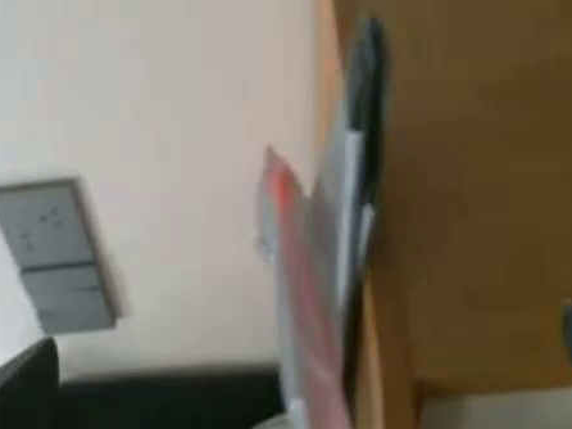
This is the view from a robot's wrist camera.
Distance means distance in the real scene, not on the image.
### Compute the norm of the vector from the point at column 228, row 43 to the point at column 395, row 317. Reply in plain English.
Straight line: 32.9 cm.

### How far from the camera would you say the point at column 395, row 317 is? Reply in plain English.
23.2 cm or so.

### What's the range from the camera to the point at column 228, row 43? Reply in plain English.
Roughly 52.0 cm from the viewpoint.

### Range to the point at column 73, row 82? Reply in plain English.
The depth is 53.2 cm.

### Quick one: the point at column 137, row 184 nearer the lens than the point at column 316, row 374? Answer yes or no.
no

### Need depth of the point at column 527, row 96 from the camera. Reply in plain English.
About 29.5 cm from the camera.

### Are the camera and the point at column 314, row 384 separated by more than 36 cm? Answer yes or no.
no

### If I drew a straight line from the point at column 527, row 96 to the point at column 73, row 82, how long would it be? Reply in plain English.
Somewhere around 37.9 cm.

